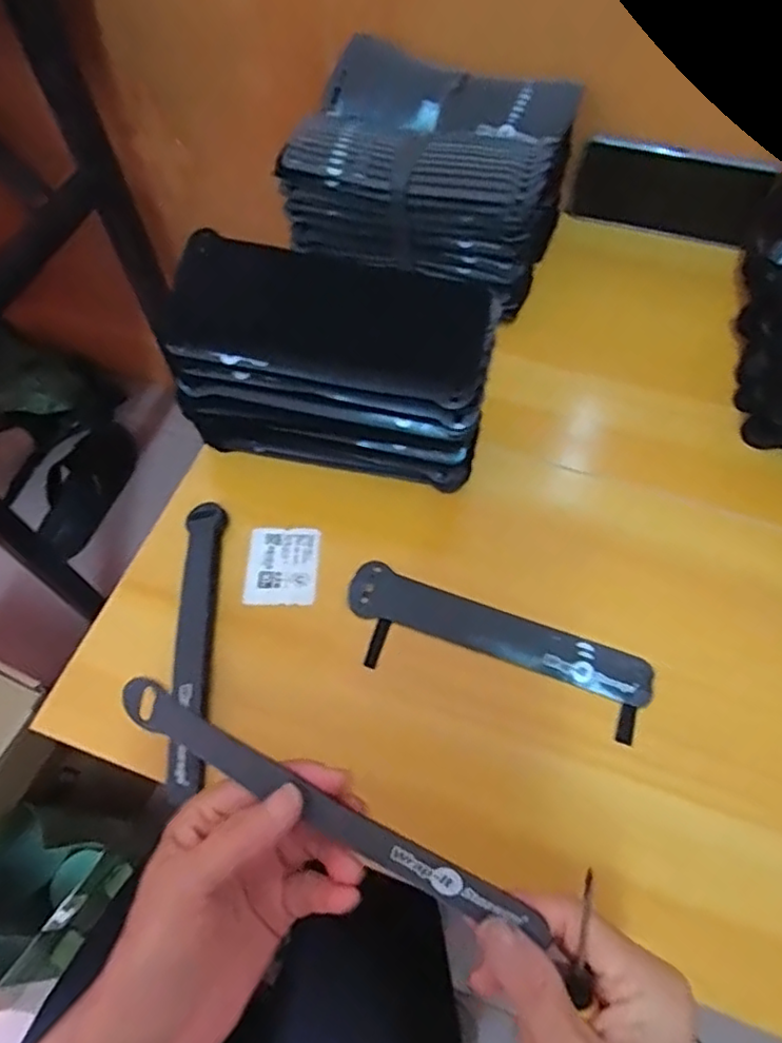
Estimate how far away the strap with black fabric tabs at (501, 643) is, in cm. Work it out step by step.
Edges: (347, 597), (647, 706)
Physical size ≈ 20.5 cm
Size in pixels = sqrt((647 - 347)^2 + (706 - 597)^2) = 319 px
Focal length ≈ 650 px
Depth = focal length * physical size / size in pixels = 650 * 20.5 / 319 = 41.8 cm
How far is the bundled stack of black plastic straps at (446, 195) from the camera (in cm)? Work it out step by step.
Edges: (291, 133), (557, 224)
Physical size ≈ 23.8 cm
Size in pixels = sqrt((557 - 291)^2 + (224 - 133)^2) = 281 px
Depth = focal length * physical size / size in pixels = 650 * 23.8 / 281 = 55.1 cm
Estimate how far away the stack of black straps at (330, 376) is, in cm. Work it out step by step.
Edges: (163, 328), (483, 395)
Physical size ≈ 22.4 cm
Size in pixels = sqrt((483 - 163)^2 + (395 - 328)^2) = 327 px
Depth = focal length * physical size / size in pixels = 650 * 22.4 / 327 = 44.5 cm
